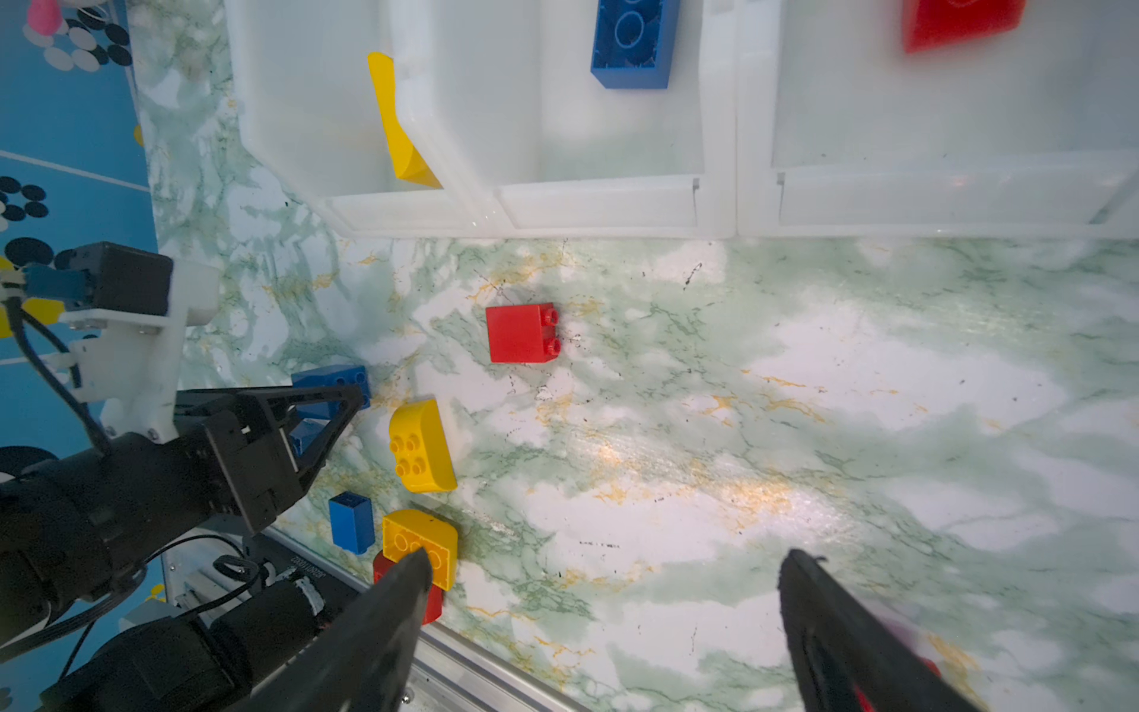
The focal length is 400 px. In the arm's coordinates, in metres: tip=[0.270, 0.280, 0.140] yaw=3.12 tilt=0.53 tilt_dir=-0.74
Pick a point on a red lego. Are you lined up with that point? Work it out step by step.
Red lego: pixel (519, 327)
Where the gripper would land: (691, 417)
Gap right in the picture ≈ -0.095 m
Gap up in the picture ≈ 0.043 m
Picture right, in the arm's axes = (cos(yaw), sin(yaw)) = (cos(3.12), sin(3.12)) = (-1.000, 0.022)
Picture up, in the arm's axes = (-sin(yaw), cos(yaw)) = (-0.022, -1.000)
Move = gap right · picture right + gap up · picture up = -0.095 · (-1.000, 0.022) + 0.043 · (-0.022, -1.000) = (0.094, -0.045) m
New position = tip + move = (0.270, 0.280) + (0.094, -0.045) = (0.364, 0.235) m
Length of the move = √(0.094² + (-0.045)²) = 0.104 m
Lined up (within 0.02 m)? 0.104 ≥ 0.02, so no
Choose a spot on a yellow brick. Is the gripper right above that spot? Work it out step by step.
Yellow brick: pixel (413, 530)
Where the gripper would land: (691, 417)
Gap right in the picture ≈ -0.190 m
Gap up in the picture ≈ -0.095 m
Picture right, in the arm's axes = (cos(yaw), sin(yaw)) = (cos(3.12), sin(3.12)) = (-1.000, 0.022)
Picture up, in the arm's axes = (-sin(yaw), cos(yaw)) = (-0.022, -1.000)
Move = gap right · picture right + gap up · picture up = -0.190 · (-1.000, 0.022) + (-0.095) · (-0.022, -1.000) = (0.192, 0.091) m
New position = tip + move = (0.270, 0.280) + (0.192, 0.091) = (0.462, 0.371) m
Length of the move = √(0.192² + 0.091²) = 0.212 m
Lined up (within 0.02 m)? 0.212 ≥ 0.02, so no
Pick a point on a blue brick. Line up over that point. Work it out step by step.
Blue brick: pixel (635, 35)
Where the gripper would land: (691, 417)
Gap right in the picture ≈ -0.026 m
Gap up in the picture ≈ 0.169 m
Picture right, in the arm's axes = (cos(yaw), sin(yaw)) = (cos(3.12), sin(3.12)) = (-1.000, 0.022)
Picture up, in the arm's axes = (-sin(yaw), cos(yaw)) = (-0.022, -1.000)
Move = gap right · picture right + gap up · picture up = -0.026 · (-1.000, 0.022) + 0.169 · (-0.022, -1.000) = (0.022, -0.170) m
New position = tip + move = (0.270, 0.280) + (0.022, -0.170) = (0.292, 0.110) m
Length of the move = √(0.022² + (-0.170)²) = 0.171 m
Lined up before the move (within 0.02 m)? 0.171 ≥ 0.02, so no
